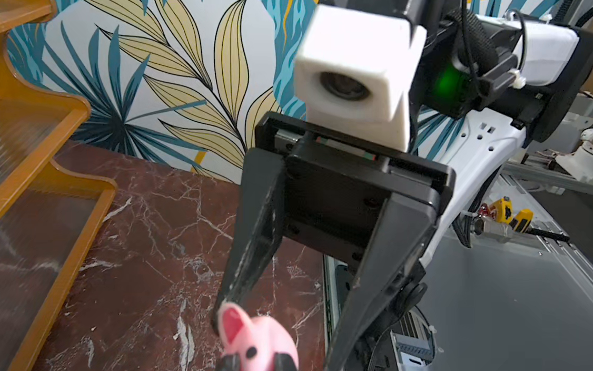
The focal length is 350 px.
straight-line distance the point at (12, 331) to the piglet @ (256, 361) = 448 millimeters
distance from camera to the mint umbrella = not in this picture
